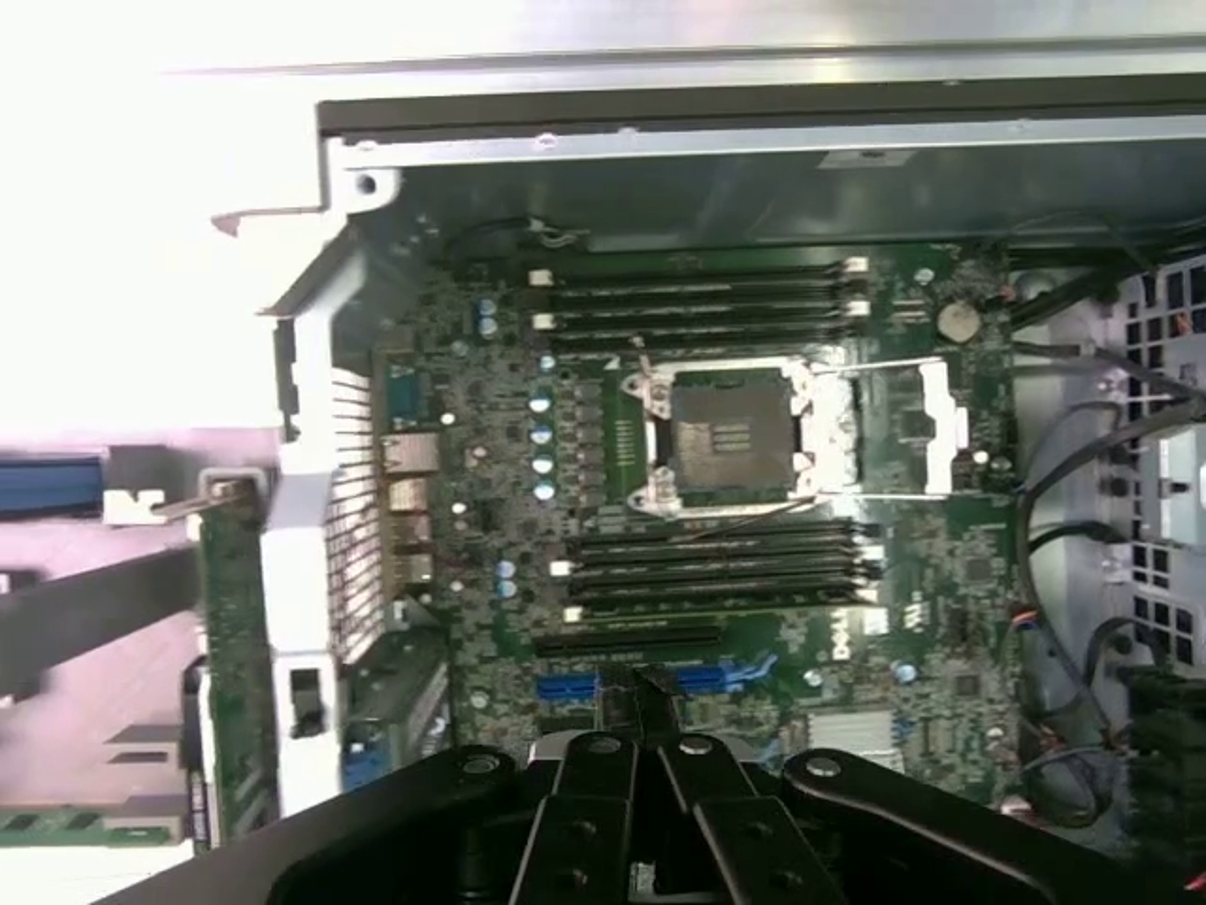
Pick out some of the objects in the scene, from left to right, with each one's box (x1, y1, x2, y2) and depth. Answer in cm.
- green circuit board: [0, 807, 179, 848], 36.4 cm
- green circuit board: [192, 490, 279, 841], 31.5 cm
- green circuit board: [375, 245, 1018, 803], 35.9 cm

